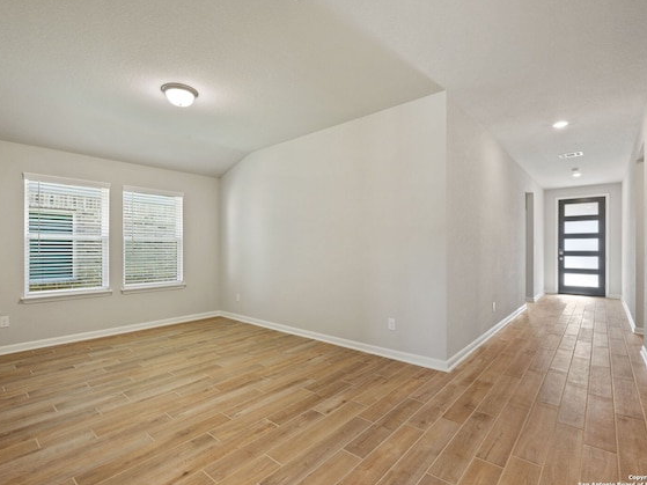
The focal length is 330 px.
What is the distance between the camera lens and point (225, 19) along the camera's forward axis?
225 cm

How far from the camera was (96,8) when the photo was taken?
2096mm

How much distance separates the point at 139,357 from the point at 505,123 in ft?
16.9

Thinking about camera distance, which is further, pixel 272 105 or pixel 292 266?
pixel 292 266

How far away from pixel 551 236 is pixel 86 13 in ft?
32.6

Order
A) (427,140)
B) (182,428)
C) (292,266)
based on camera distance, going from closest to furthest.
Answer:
1. (182,428)
2. (427,140)
3. (292,266)

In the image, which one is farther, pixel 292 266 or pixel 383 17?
pixel 292 266

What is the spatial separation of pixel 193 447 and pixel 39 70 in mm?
3262

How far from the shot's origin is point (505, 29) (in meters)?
2.38

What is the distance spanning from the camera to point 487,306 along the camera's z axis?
439 cm

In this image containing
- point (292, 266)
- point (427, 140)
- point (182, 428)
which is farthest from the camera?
point (292, 266)

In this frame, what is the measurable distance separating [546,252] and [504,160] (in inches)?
185

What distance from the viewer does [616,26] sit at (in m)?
2.37

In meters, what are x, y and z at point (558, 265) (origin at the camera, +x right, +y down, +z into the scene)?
(5.86, 0.58, 8.58)

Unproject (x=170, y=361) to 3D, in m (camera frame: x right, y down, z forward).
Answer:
(-1.67, 1.30, 3.49)

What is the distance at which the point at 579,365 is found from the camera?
11.4 ft

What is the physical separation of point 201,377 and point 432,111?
343 cm

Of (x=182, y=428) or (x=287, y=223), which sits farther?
(x=287, y=223)

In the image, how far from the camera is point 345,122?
13.2 ft

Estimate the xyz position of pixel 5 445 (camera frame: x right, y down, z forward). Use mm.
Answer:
(-2023, 1287, 1984)

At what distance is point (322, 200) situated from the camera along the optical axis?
14.1 ft

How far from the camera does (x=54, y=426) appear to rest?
2.20 m

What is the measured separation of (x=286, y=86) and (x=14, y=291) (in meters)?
4.01
